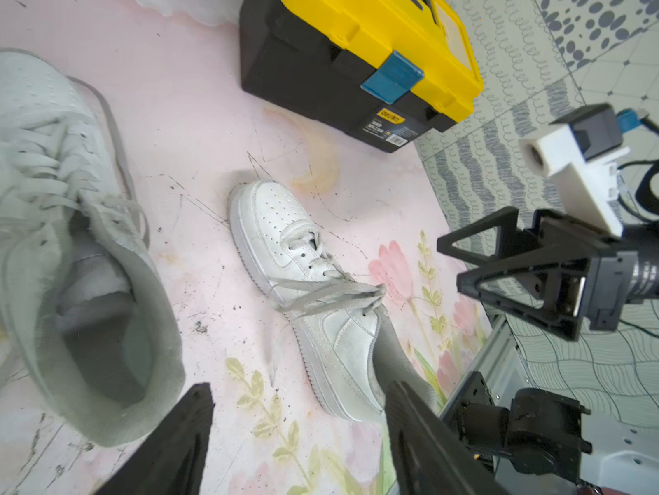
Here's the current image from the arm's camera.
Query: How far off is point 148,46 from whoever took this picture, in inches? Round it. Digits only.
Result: 12
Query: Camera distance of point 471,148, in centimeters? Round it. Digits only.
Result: 66
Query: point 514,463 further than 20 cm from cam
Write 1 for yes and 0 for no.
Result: 1
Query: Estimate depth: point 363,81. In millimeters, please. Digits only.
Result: 370
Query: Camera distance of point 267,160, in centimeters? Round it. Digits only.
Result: 37
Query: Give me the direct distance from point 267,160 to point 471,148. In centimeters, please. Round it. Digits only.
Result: 51
